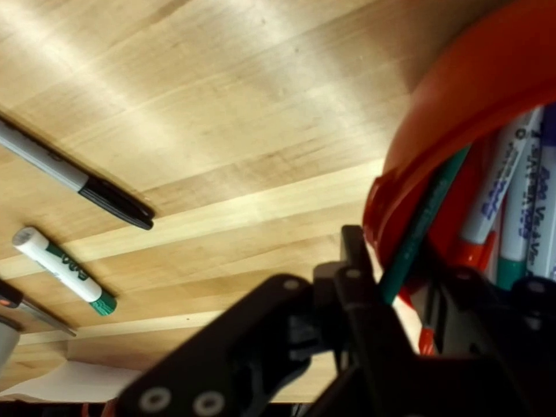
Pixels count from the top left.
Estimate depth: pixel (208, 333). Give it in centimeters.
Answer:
About 10.0 cm
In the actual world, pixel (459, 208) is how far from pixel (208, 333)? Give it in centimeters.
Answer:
About 11.9 cm
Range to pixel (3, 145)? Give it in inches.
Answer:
About 9.8 in
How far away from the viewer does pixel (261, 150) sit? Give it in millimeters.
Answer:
About 228 mm
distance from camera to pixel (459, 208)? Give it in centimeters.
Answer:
About 17.0 cm
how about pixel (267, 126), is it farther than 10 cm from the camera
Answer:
Yes
